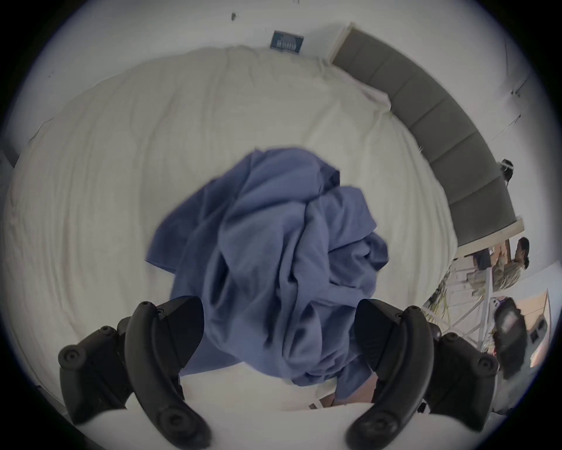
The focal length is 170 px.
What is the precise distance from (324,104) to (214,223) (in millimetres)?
410

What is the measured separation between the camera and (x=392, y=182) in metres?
0.340

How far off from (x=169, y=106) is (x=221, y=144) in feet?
0.554

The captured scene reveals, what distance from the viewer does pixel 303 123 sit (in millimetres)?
302

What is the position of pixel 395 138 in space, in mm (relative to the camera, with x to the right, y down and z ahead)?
(380, -289, 415)

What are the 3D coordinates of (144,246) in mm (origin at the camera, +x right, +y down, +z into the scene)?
(-170, 26, 160)

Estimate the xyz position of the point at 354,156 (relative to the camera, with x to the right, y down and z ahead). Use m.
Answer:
(0.157, -0.147, 0.314)

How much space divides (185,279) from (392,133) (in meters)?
0.658

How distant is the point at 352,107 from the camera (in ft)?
1.310

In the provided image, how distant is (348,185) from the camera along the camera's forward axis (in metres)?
0.284

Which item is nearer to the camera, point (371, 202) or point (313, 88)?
point (371, 202)

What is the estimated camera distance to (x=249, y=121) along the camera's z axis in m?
0.262

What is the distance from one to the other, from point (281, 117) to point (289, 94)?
11.9cm

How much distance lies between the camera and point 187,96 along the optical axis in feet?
0.796

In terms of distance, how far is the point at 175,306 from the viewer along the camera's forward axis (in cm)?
6.5

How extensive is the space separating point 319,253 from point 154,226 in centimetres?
20.4

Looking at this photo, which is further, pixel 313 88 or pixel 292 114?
pixel 313 88

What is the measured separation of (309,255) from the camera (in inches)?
6.68

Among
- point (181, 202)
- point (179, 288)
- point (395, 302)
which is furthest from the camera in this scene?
point (395, 302)

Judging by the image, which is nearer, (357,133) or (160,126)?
(160,126)

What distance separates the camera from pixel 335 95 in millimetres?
397

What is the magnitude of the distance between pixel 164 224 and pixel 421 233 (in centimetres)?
53.1

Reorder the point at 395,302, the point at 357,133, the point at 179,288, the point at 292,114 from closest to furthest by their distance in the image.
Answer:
the point at 179,288
the point at 395,302
the point at 292,114
the point at 357,133
